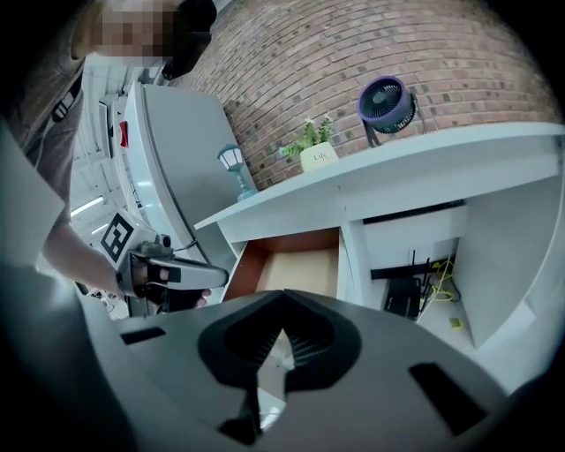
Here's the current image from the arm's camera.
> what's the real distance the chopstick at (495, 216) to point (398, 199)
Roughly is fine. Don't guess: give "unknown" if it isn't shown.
unknown
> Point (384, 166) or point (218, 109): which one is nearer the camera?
Out of point (384, 166) and point (218, 109), closest to the camera is point (384, 166).
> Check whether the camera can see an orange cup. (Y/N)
N
